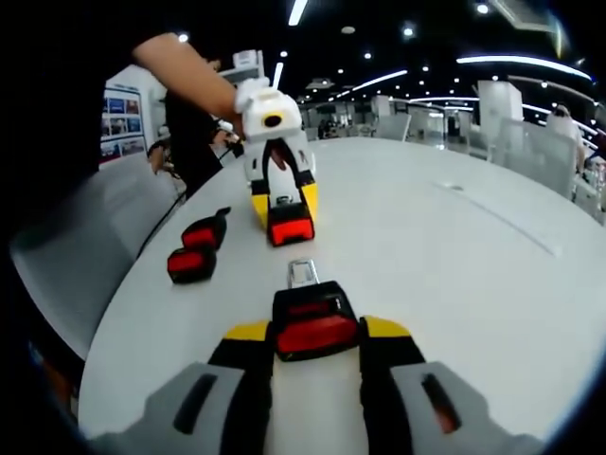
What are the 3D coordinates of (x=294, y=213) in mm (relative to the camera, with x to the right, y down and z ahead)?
(-18, -20, 220)

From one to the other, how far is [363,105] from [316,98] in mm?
1496

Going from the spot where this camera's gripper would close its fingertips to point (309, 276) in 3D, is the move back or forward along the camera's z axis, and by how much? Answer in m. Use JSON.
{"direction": "forward", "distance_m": 0.043}

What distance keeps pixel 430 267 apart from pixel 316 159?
634 mm

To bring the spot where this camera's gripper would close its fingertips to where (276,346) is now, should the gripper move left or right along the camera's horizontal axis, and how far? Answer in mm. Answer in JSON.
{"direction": "left", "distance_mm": 23}

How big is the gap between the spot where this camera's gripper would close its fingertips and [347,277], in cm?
5.5

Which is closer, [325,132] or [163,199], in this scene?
[163,199]

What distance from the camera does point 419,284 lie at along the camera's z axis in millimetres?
144

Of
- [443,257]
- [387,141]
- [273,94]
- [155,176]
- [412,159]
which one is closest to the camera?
[443,257]

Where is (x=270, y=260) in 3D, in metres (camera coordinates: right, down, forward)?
(-0.041, 0.029, 0.202)

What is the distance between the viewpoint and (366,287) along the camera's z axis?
15.3 cm

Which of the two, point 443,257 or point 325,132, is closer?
point 443,257

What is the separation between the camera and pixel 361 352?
0.093 meters

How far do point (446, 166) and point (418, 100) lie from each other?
6376 mm

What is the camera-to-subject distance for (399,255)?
7.18 inches

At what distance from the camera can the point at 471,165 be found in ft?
1.733

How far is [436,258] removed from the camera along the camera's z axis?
0.168 metres

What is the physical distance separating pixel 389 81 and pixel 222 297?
21.889 feet

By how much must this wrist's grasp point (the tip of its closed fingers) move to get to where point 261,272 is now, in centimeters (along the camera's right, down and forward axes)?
(-5.0, -2.3, 6.1)

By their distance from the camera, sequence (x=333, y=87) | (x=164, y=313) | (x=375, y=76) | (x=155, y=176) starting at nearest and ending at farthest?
(x=164, y=313) < (x=155, y=176) < (x=375, y=76) < (x=333, y=87)

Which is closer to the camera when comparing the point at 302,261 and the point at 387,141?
the point at 302,261

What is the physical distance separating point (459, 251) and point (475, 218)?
4.21 inches

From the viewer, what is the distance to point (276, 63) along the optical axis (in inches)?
122.92

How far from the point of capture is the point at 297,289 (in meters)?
0.126

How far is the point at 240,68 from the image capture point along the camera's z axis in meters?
1.650

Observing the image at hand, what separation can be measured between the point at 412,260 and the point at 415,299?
0.163 feet

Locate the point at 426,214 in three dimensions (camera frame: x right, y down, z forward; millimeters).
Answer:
(163, -24, 246)
